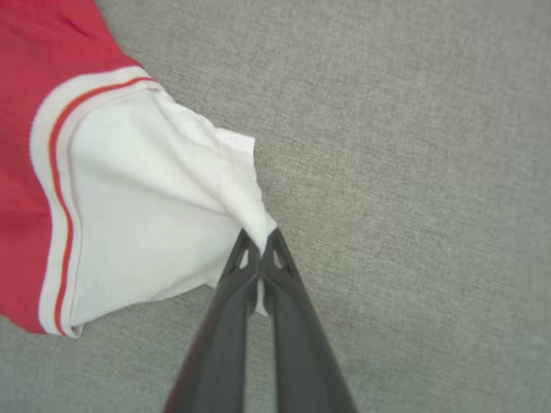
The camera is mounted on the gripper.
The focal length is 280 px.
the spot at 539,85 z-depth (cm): 15.3
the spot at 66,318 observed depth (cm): 12.8
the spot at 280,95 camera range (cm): 14.0
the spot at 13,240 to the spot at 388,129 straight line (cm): 19.3
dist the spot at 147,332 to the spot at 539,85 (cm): 23.8
